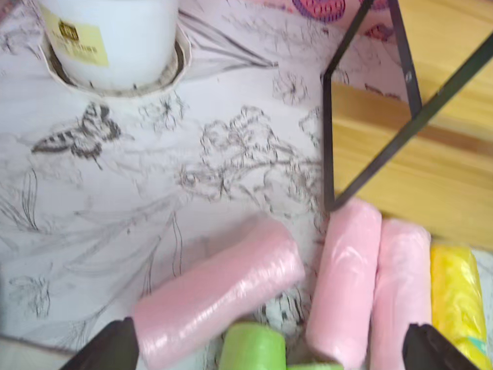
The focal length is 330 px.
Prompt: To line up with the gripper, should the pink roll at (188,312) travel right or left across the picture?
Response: right

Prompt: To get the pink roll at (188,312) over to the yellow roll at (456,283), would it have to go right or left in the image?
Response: right

